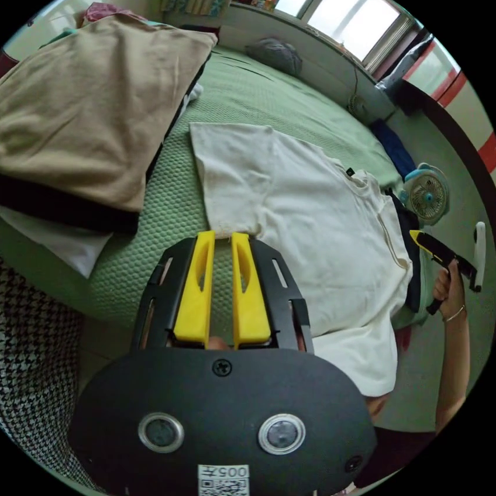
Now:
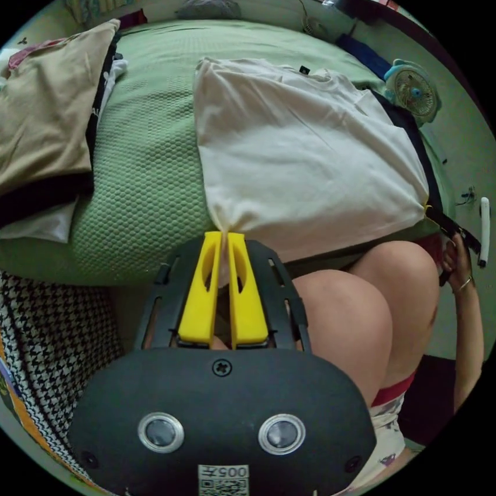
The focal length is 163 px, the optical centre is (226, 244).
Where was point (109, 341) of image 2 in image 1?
[69, 346]
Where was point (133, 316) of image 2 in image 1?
[101, 330]
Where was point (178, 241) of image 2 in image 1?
hidden
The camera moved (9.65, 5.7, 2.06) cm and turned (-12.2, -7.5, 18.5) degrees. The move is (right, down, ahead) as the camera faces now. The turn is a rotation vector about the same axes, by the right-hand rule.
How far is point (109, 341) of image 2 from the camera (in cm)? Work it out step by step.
In image 1: (69, 346)
Lens distortion: too large to triangulate
Depth by eye ~ 54.2 cm
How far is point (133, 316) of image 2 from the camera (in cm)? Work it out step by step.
In image 1: (101, 330)
Lens distortion: too large to triangulate
Depth by eye ~ 64.9 cm
